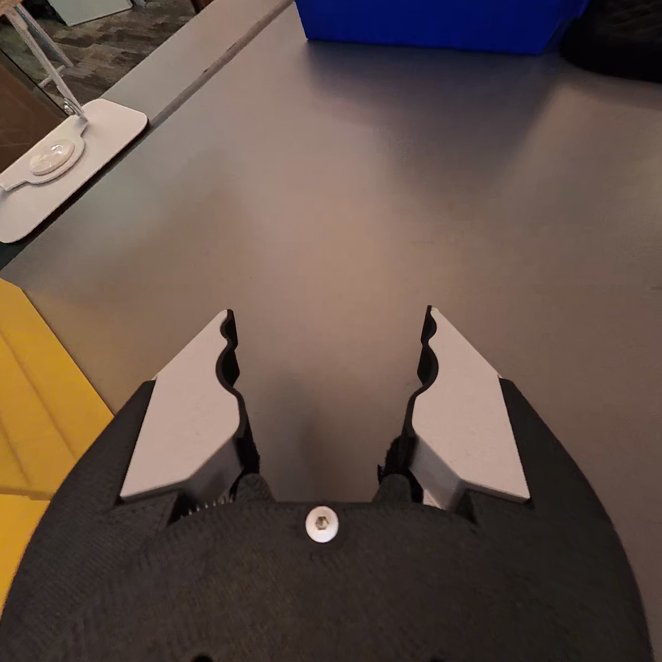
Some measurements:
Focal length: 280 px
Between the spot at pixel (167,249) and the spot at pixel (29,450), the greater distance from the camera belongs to the spot at pixel (167,249).
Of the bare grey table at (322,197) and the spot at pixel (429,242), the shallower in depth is the spot at pixel (429,242).
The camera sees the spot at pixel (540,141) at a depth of 21.0 cm.
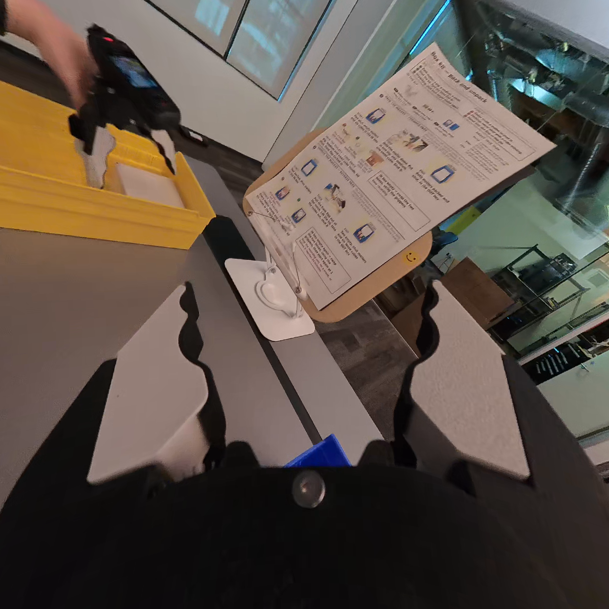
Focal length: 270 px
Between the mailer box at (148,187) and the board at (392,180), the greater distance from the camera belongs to the mailer box.
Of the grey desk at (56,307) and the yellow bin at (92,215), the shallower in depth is the grey desk.
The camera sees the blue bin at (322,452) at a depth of 36.0 cm.
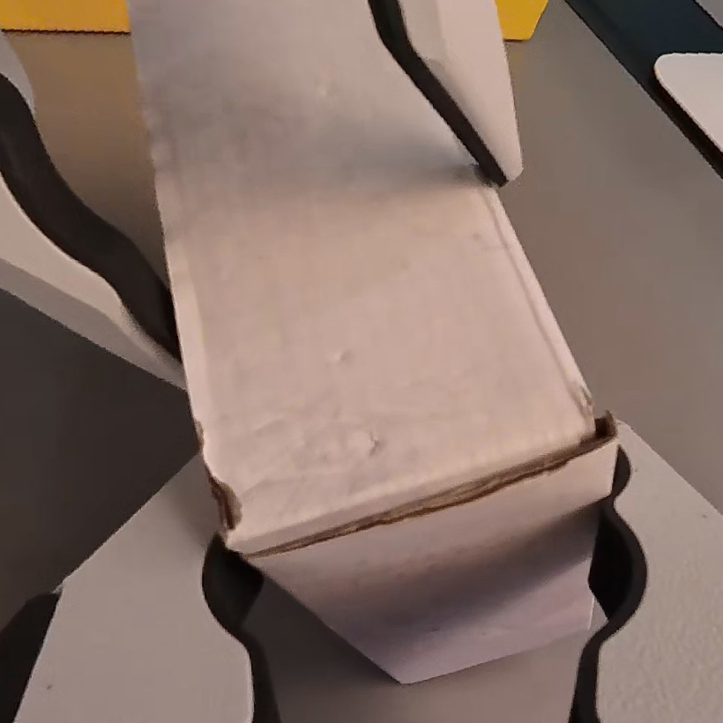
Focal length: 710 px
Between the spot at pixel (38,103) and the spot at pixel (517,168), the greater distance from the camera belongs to the spot at pixel (38,103).
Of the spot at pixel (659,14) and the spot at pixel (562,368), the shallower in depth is the spot at pixel (562,368).
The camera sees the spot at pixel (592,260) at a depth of 30.6 cm.
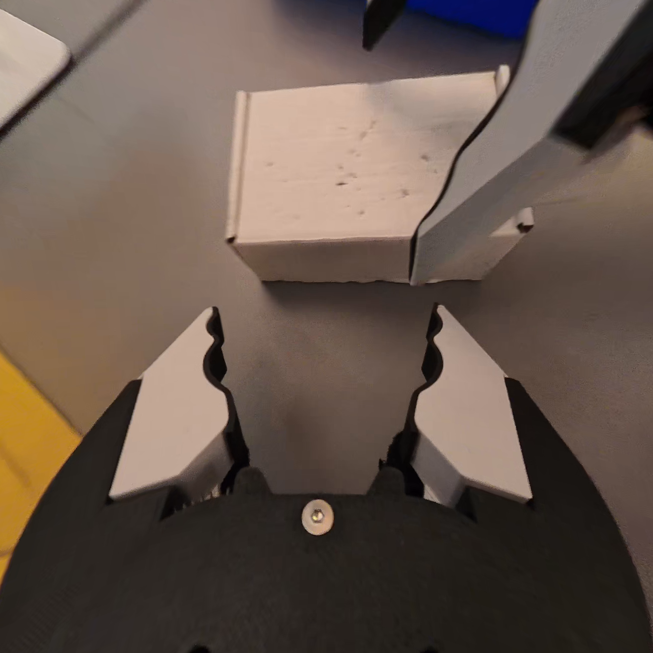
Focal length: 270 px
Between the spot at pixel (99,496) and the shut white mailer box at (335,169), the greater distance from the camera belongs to the shut white mailer box at (335,169).
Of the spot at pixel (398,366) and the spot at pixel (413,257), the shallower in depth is the spot at pixel (413,257).
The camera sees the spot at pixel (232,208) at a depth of 15.3 cm.
